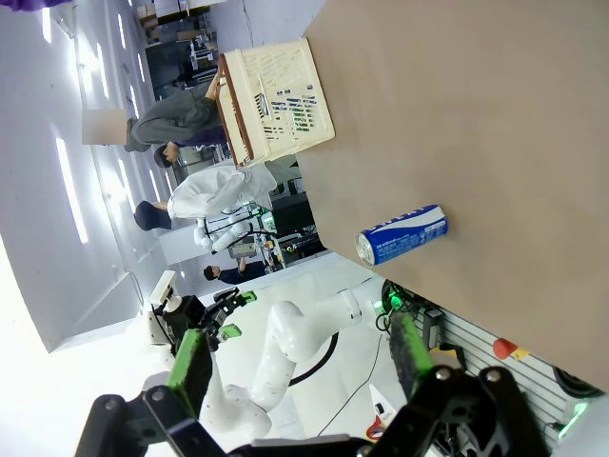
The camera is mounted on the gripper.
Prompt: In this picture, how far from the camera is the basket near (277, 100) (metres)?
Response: Approx. 0.713 m.

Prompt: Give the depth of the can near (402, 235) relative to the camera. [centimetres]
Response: Approx. 46.0 cm.

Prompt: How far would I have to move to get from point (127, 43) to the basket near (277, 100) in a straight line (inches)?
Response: Approx. 262.3 in.

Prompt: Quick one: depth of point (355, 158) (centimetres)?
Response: Approx. 71.2 cm.

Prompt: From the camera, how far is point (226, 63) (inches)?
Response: Approx. 26.3 in.

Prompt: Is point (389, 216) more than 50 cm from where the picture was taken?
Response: Yes.

